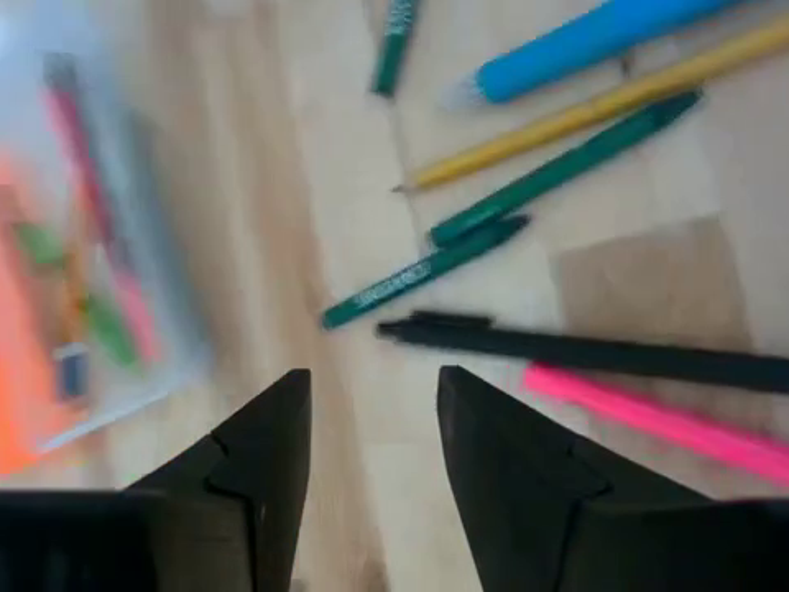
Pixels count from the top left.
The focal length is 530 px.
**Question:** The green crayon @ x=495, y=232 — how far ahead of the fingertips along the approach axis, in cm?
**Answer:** 7.7 cm

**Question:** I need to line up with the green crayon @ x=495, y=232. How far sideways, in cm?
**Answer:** 4.5 cm right

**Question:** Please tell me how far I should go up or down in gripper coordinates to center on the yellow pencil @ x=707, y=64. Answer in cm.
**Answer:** 6.7 cm up

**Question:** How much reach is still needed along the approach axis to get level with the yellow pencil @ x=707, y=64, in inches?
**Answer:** 2.3 in

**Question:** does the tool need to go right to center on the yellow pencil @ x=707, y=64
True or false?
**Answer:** True

